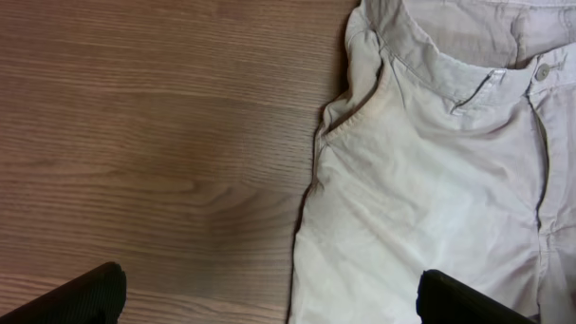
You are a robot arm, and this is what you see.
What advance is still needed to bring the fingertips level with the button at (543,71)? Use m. Around 0.275 m
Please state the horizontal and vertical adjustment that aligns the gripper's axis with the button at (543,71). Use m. Right by 0.292 m, up by 0.024 m
